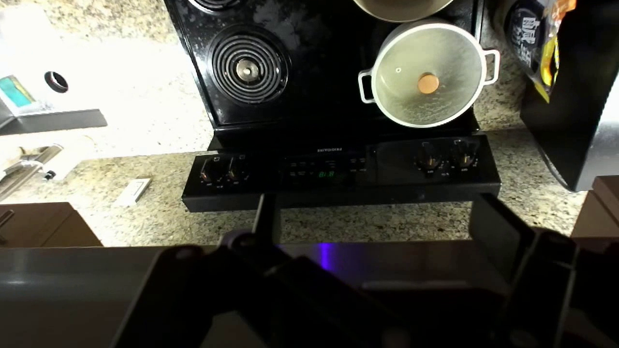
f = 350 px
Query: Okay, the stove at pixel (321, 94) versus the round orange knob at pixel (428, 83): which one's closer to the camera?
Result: round orange knob
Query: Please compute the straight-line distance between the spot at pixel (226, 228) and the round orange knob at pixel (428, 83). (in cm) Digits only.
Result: 59.4
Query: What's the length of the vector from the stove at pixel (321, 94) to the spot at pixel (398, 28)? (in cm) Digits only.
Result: 26.8
